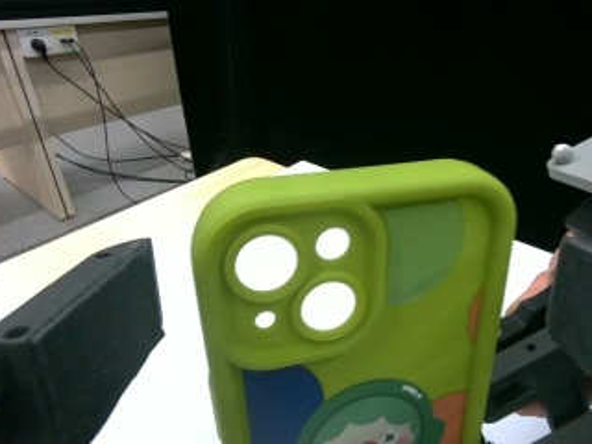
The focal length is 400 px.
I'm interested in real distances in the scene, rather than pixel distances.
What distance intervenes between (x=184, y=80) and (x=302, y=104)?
0.37 m

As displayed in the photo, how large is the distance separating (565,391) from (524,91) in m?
0.85

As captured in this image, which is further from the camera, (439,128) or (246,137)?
(246,137)

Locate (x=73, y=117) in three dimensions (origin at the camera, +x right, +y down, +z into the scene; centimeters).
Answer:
(-79.6, -37.5, 148.8)

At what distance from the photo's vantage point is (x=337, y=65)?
1106mm

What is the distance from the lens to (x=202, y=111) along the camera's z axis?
1.34 m

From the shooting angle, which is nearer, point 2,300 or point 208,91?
point 2,300

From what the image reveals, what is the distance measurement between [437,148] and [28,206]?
1625 mm

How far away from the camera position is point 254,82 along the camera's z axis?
1.33 m

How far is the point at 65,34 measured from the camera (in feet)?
4.38

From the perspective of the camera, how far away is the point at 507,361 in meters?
0.14

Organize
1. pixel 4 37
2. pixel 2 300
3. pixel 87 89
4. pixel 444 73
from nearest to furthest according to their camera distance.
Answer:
1. pixel 2 300
2. pixel 444 73
3. pixel 4 37
4. pixel 87 89

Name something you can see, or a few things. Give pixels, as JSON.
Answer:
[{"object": "case", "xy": [356, 306]}]

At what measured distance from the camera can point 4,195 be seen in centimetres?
178.7

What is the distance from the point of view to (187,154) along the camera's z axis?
79.50 inches

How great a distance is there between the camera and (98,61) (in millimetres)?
1468

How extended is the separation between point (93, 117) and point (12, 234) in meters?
0.53

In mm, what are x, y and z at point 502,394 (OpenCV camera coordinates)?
(77, 65, 144)
